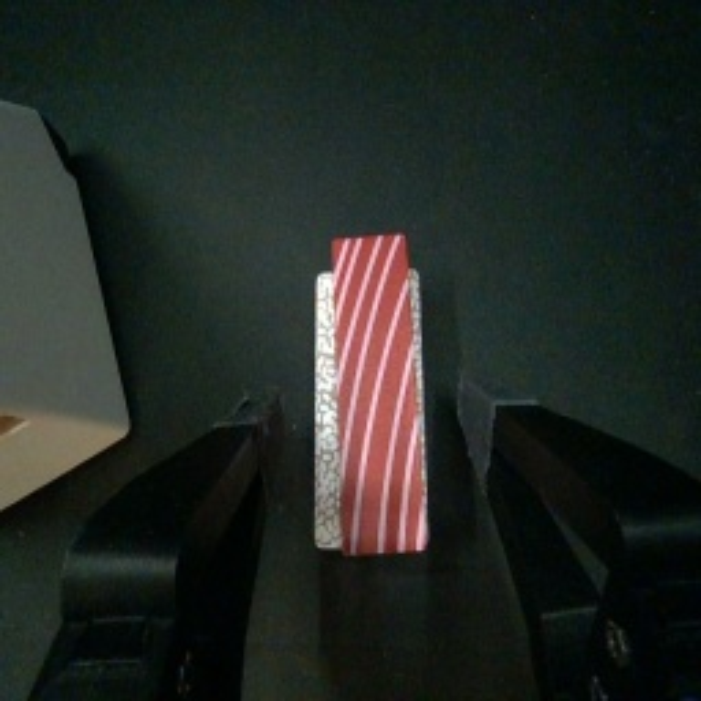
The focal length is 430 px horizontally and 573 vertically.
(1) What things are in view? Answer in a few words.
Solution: Striped block, patterned block, pale box-like object, gripper fingers
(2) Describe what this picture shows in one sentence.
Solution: A red block with white stripes lies over a white patterned piece on a dark surface, between two black gripper fingers, with part of a pale object at the left.
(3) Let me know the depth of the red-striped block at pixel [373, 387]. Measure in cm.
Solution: About 12.1 centimeters
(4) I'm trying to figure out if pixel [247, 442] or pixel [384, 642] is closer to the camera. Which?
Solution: Pixel [247, 442]
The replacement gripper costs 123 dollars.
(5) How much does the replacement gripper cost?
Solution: The replacement gripper costs 123 dollars.
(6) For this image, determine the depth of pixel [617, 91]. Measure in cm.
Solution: About 16.5 centimeters
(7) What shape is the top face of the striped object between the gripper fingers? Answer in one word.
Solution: Rectangle
